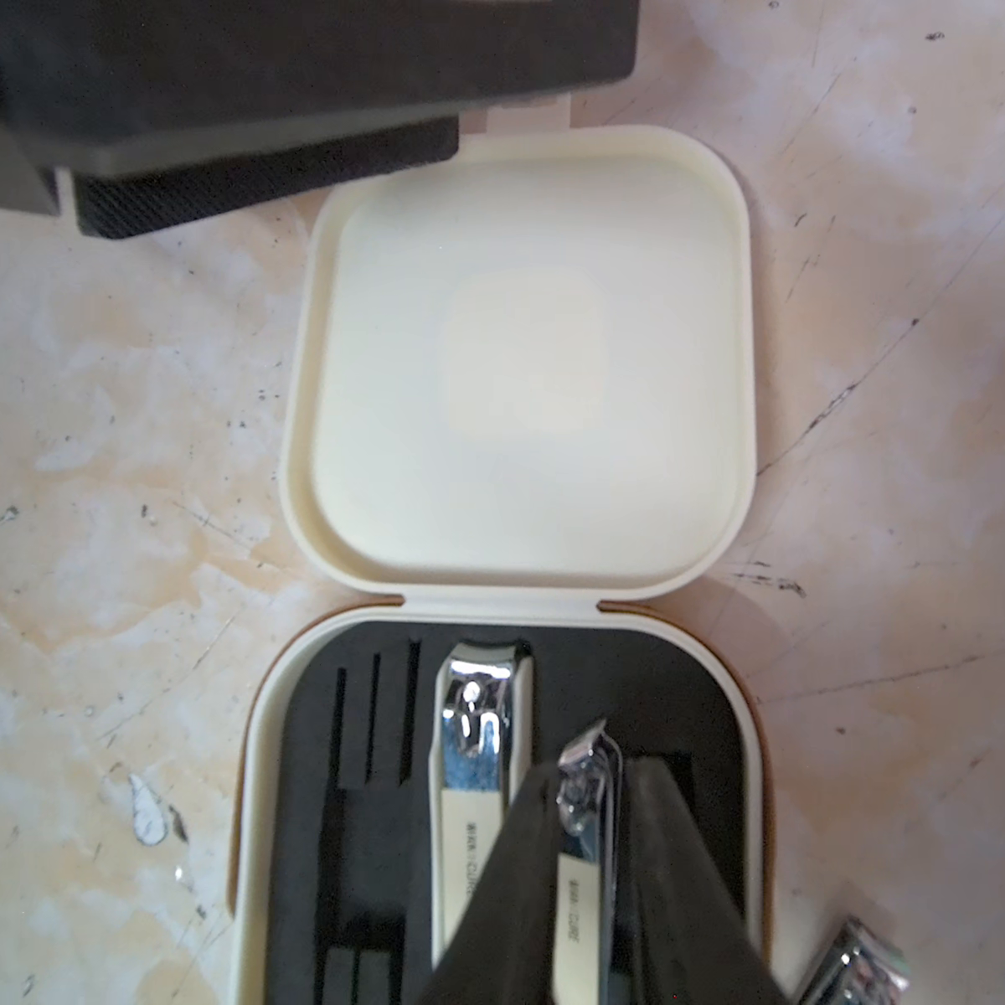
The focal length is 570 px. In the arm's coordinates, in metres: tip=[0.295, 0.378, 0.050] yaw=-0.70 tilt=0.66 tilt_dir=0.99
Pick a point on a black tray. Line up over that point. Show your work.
Black tray: pixel (651, 680)
Spot straight below the gripper: (589, 810)
Offset right in the picture ≈ 0.012 m
Offset up in the picture ≈ 0.018 m
Picture right, in the arm's axes = (cos(yaw), sin(yaw)) = (cos(-0.70), sin(-0.70)) = (0.765, -0.644)
Picture up, in the arm's axes = (-sin(yaw), cos(yaw)) = (0.644, 0.765)
Move = offset right × picture right + offset up × picture up = 0.012 × (0.765, -0.644) + 0.018 × (0.644, 0.765) = (0.021, 0.006) m
New position = tip + move = (0.295, 0.378) + (0.021, 0.006) = (0.316, 0.384) m
Distance to move = √(0.021² + 0.006²) = 0.022 m
Lined up before moving (within 0.02 m)? 0.022 ≥ 0.02, so no
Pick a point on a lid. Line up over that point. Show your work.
Lid: pixel (528, 366)
Spot straight below the gripper: (589, 810)
Offset right in the picture ≈ -0.017 m
Offset up in the picture ≈ 0.087 m
Picture right, in the arm's axes = (cos(yaw), sin(yaw)) = (cos(-0.70), sin(-0.70)) = (0.765, -0.644)
Picture up, in the arm's axes = (-sin(yaw), cos(yaw)) = (0.644, 0.765)
Move = offset right × picture right + offset up × picture up = -0.017 × (0.765, -0.644) + 0.087 × (0.644, 0.765) = (0.043, 0.078) m
New position = tip + move = (0.295, 0.378) + (0.043, 0.078) = (0.338, 0.456) m
Distance to move = √(0.043² + 0.078²) = 0.089 m
Lined up before moving (within 0.02 m)? 0.089 ≥ 0.02, so no
